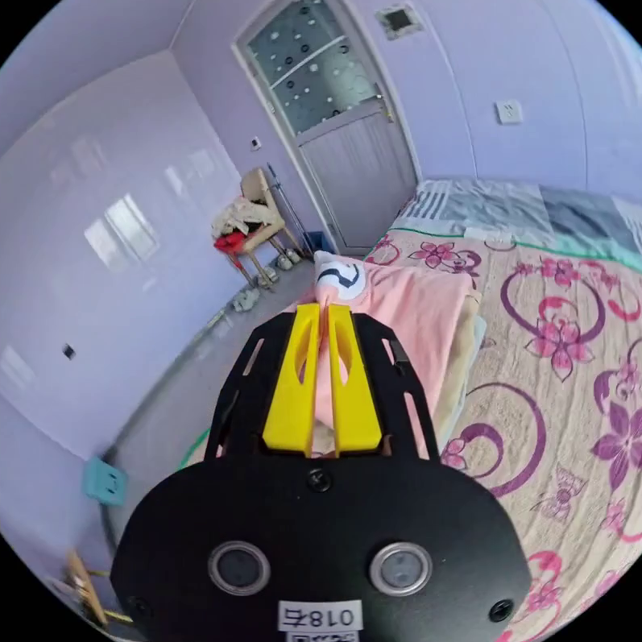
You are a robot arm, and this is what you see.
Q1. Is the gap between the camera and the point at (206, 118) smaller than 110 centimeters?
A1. No.

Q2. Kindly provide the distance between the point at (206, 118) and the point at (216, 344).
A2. 2.117 meters.

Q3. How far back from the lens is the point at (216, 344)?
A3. 1.911 meters.

